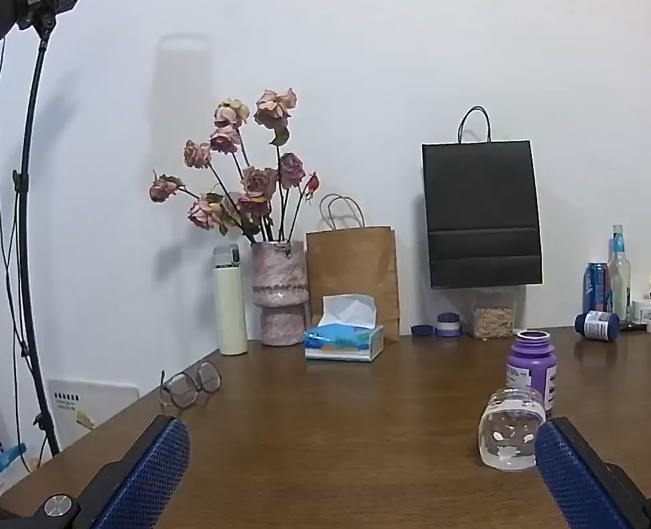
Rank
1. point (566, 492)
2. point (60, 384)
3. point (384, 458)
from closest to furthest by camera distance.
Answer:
point (566, 492) < point (384, 458) < point (60, 384)

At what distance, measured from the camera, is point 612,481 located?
0.206ft

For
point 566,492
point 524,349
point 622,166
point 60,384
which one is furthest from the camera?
point 60,384

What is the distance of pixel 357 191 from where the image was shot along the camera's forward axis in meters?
1.014

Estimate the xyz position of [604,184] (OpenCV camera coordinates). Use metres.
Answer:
(0.752, -0.237, 0.920)

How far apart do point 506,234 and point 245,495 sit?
0.751 metres

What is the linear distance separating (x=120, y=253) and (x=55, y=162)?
44.3 cm

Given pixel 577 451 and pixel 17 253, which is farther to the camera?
pixel 17 253

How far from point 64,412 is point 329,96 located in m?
1.327

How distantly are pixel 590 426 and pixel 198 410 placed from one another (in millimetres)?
519

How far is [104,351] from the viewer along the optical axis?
113.1 cm

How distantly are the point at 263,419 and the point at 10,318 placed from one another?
4.242 feet

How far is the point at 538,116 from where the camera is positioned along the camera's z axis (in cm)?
93.8

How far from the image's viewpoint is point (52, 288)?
1.153 m

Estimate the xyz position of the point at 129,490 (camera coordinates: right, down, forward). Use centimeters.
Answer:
(-4.4, 4.8, 7.2)

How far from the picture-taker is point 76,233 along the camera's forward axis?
3.719ft

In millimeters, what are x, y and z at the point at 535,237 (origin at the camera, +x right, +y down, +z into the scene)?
(460, -68, 819)

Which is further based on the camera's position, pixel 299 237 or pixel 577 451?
pixel 299 237

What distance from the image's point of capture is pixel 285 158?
84.8 cm

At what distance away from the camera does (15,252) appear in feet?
3.852

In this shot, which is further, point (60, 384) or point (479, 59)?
point (60, 384)

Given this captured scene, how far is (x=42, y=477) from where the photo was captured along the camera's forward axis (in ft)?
1.038

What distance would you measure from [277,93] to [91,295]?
0.855 metres
